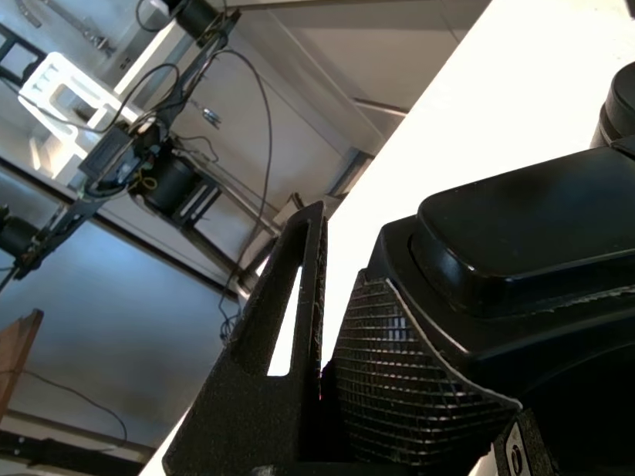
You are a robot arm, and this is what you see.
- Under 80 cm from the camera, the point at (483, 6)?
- Yep.
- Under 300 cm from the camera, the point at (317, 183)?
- Yep.
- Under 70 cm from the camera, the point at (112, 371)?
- Nope.
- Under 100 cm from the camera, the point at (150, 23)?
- Nope.
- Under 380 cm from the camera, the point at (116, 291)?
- Yep.
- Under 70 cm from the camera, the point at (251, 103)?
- Nope.
